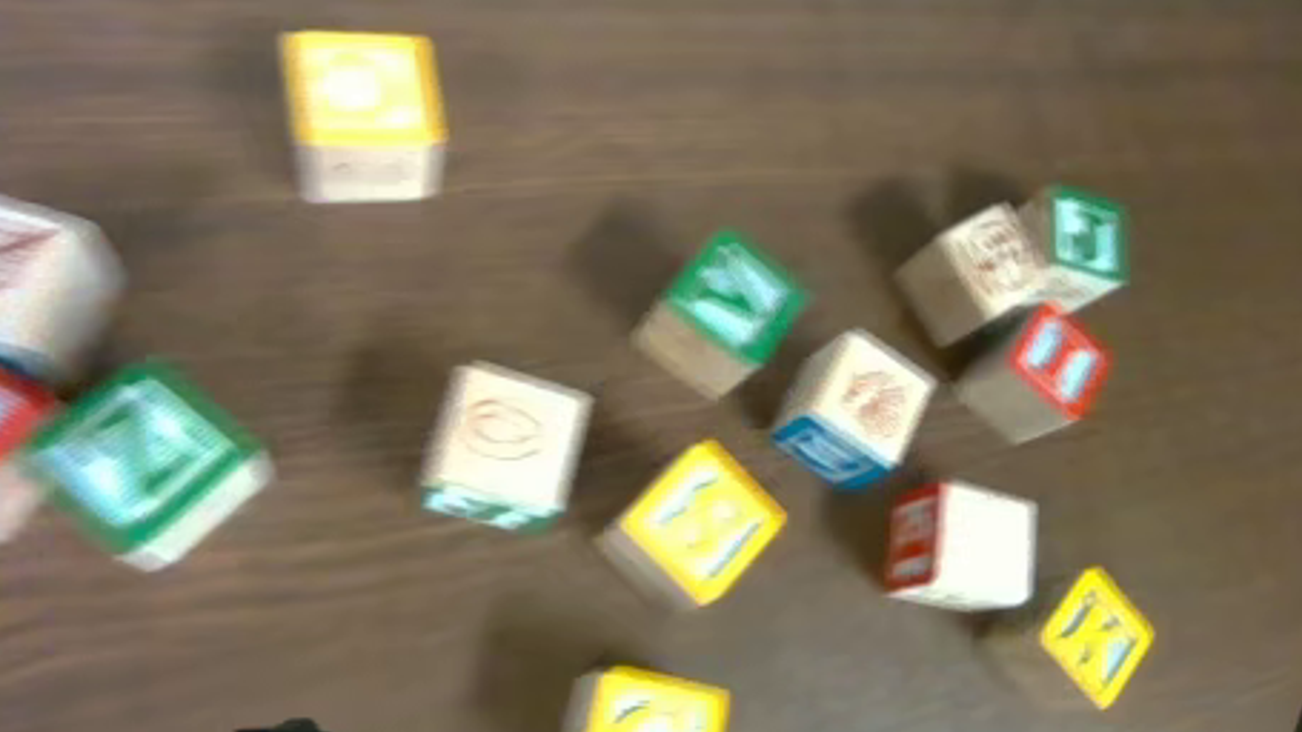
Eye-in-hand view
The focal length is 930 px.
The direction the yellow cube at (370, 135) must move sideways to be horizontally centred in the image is right.
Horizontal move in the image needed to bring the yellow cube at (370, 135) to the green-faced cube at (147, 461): left.
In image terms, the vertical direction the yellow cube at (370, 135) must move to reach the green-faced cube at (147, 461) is down.
